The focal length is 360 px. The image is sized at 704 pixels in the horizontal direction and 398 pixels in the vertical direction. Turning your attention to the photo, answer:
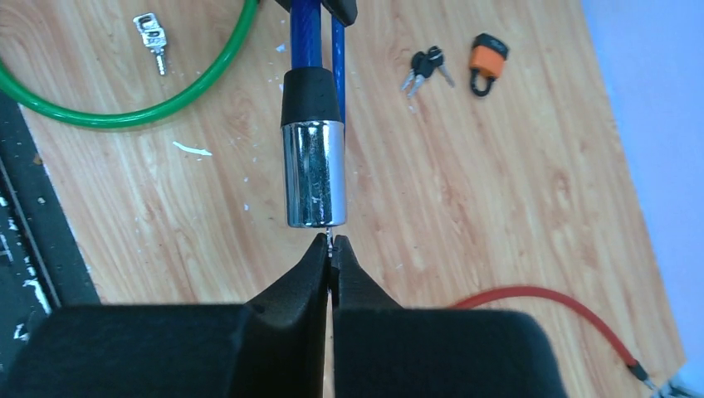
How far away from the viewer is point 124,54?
1.023 ft

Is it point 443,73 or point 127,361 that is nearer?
point 127,361

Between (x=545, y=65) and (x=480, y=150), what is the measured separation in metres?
0.18

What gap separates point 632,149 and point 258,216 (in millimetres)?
572

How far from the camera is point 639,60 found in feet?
1.65

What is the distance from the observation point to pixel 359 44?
0.40 m

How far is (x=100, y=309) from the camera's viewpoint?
0.111 feet

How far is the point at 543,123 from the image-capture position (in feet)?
1.62

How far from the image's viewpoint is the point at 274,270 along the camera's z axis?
1.141 ft

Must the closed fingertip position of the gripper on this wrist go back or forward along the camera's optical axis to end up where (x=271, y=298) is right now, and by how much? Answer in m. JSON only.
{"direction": "back", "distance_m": 0.067}

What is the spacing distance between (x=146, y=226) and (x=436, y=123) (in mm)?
326

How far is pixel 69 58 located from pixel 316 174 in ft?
0.98

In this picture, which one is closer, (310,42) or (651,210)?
(310,42)

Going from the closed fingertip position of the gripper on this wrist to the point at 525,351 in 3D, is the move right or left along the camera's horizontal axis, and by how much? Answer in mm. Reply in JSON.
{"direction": "right", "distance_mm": 21}

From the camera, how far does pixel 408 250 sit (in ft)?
1.32

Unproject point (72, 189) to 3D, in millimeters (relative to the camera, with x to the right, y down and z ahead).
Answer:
(-228, -6, 292)

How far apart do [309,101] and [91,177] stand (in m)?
0.26

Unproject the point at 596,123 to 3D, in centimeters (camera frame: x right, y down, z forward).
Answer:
(37.5, -11.0, 53.5)

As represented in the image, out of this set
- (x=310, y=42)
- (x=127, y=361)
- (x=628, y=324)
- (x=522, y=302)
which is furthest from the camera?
(x=628, y=324)

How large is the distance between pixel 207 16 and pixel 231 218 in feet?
0.64

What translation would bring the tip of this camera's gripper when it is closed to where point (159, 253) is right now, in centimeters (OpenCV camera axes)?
(-16.0, 3.0, 16.3)

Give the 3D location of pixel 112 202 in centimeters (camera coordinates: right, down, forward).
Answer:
(-20.1, 0.5, 30.2)

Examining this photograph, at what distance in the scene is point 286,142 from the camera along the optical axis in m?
0.13

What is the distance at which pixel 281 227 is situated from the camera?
1.159 feet

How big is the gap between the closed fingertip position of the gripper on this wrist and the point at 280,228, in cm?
21.3

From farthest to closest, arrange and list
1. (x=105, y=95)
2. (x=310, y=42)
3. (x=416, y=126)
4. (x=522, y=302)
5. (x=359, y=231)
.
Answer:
1. (x=522, y=302)
2. (x=416, y=126)
3. (x=359, y=231)
4. (x=105, y=95)
5. (x=310, y=42)

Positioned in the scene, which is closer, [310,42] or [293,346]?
[293,346]
